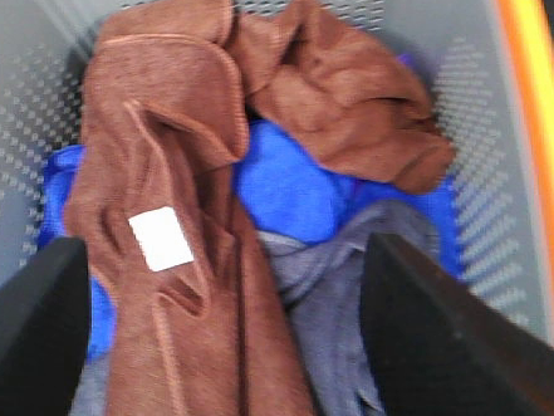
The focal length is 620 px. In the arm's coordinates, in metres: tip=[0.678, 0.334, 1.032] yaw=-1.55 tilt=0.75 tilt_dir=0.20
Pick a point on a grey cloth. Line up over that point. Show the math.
Grey cloth: at (331, 282)
Going straight down, the gripper lands at: (276, 328)
Offset right in the image ~ 0.029 m
Offset up in the image ~ 0.025 m
Image right, in the arm's axes = (cos(yaw), sin(yaw)) = (cos(-1.55), sin(-1.55)) = (0.021, -1.000)
Image up, in the arm's axes = (-sin(yaw), cos(yaw)) = (1.000, 0.021)
Move = offset right * image right + offset up * image up = 0.029 * (0.021, -1.000) + 0.025 * (1.000, 0.021) = (0.026, -0.028) m
New position = tip + move = (0.678, 0.334) + (0.026, -0.028) = (0.704, 0.306) m
Distance to move = sqrt(0.026**2 + (-0.028)**2) = 0.038 m
Lined up before moving (within 0.02 m)? 0.038 >= 0.02, so no
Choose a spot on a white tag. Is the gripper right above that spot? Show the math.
White tag: at (161, 239)
Going straight down, the gripper lands at: (276, 328)
Offset right in the image ~ -0.049 m
Offset up in the image ~ 0.036 m
Image right, in the arm's axes = (cos(yaw), sin(yaw)) = (cos(-1.55), sin(-1.55)) = (0.021, -1.000)
Image up, in the arm's axes = (-sin(yaw), cos(yaw)) = (1.000, 0.021)
Move = offset right * image right + offset up * image up = -0.049 * (0.021, -1.000) + 0.036 * (1.000, 0.021) = (0.035, 0.050) m
New position = tip + move = (0.678, 0.334) + (0.035, 0.050) = (0.713, 0.384) m
Distance to move = sqrt(0.035**2 + 0.050**2) = 0.061 m
Lined up (within 0.02 m)? 0.061 >= 0.02, so no
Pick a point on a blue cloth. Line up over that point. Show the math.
Blue cloth: at (293, 184)
Going straight down, the gripper lands at: (276, 328)
Offset right in the image ~ 0.010 m
Offset up in the image ~ 0.082 m
Image right, in the arm's axes = (cos(yaw), sin(yaw)) = (cos(-1.55), sin(-1.55)) = (0.021, -1.000)
Image up, in the arm's axes = (-sin(yaw), cos(yaw)) = (1.000, 0.021)
Move = offset right * image right + offset up * image up = 0.010 * (0.021, -1.000) + 0.082 * (1.000, 0.021) = (0.082, -0.008) m
New position = tip + move = (0.678, 0.334) + (0.082, -0.008) = (0.760, 0.326) m
Distance to move = sqrt(0.082**2 + (-0.008)**2) = 0.082 m
Lined up before moving (within 0.02 m)? 0.082 >= 0.02, so no
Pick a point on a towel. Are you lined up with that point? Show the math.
Towel: at (161, 158)
Going straight down, the gripper lands at: (276, 328)
Offset right in the image ~ -0.044 m
Offset up in the image ~ 0.065 m
Image right, in the arm's axes = (cos(yaw), sin(yaw)) = (cos(-1.55), sin(-1.55)) = (0.021, -1.000)
Image up, in the arm's axes = (-sin(yaw), cos(yaw)) = (1.000, 0.021)
Move = offset right * image right + offset up * image up = -0.044 * (0.021, -1.000) + 0.065 * (1.000, 0.021) = (0.064, 0.045) m
New position = tip + move = (0.678, 0.334) + (0.064, 0.045) = (0.742, 0.379) m
Distance to move = sqrt(0.064**2 + 0.045**2) = 0.078 m
Lined up (within 0.02 m)? 0.078 >= 0.02, so no
